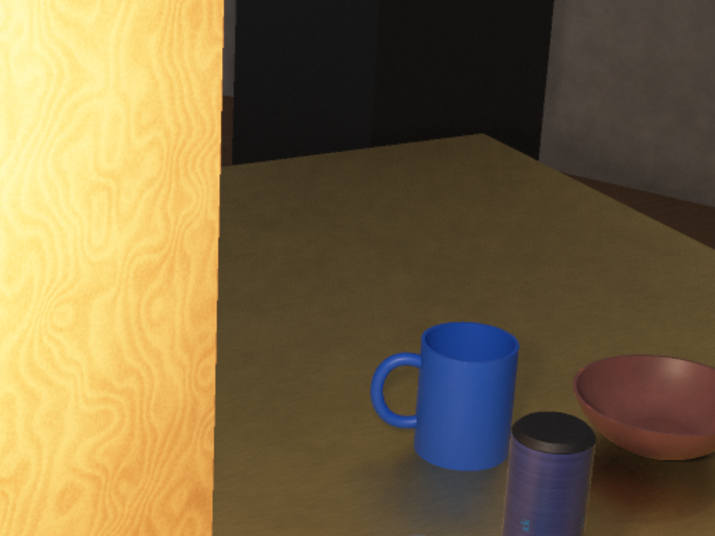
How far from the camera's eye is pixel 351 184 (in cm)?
188.0

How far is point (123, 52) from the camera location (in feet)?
2.869

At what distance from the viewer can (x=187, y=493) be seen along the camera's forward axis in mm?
1032

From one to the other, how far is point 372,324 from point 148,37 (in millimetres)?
668

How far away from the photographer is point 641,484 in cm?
126.9

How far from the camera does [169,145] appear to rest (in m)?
0.929

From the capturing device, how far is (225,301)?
155.3 cm

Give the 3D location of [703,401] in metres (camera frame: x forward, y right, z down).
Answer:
(1.367, 0.281, 0.109)

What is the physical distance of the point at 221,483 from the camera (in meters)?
1.236

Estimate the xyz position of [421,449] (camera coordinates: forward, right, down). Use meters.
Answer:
(1.288, 0.049, 0.140)

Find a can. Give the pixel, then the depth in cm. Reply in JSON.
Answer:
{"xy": [545, 518], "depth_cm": 104.8}

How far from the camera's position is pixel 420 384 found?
127.8 cm

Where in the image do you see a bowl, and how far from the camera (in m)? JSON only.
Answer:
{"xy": [663, 405], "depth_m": 1.376}
